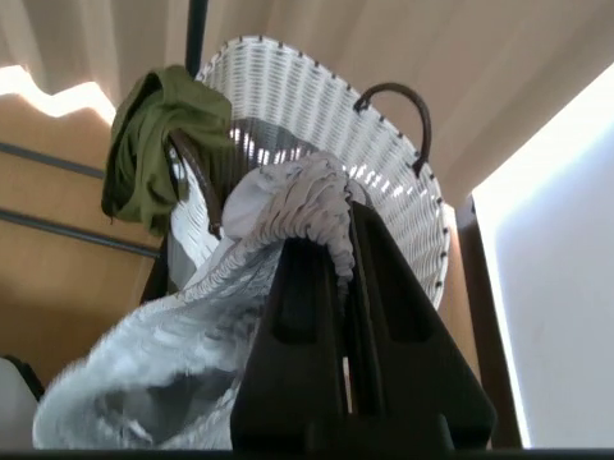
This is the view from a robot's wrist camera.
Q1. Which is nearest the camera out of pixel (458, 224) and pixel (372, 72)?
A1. pixel (372, 72)

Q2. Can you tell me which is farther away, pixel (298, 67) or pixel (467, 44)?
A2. pixel (467, 44)

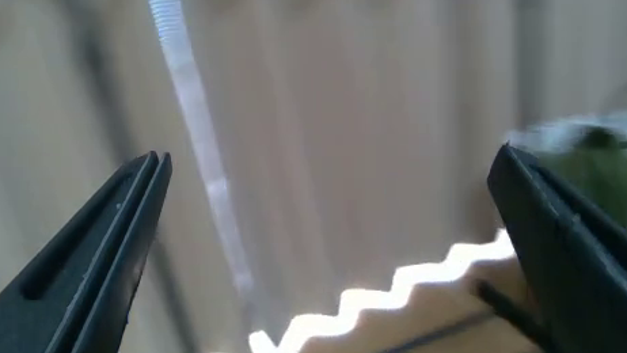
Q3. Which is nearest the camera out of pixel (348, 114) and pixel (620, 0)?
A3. pixel (348, 114)

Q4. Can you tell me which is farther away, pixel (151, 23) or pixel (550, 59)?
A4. pixel (550, 59)

